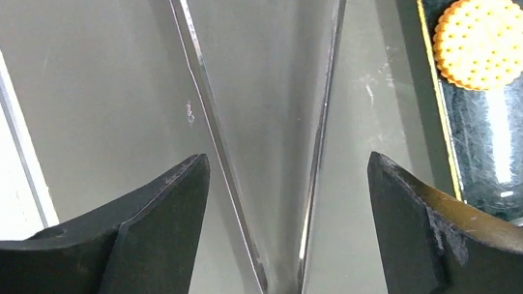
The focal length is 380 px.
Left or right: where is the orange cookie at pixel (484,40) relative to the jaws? right
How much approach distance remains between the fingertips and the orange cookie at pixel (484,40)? about 2.7 in
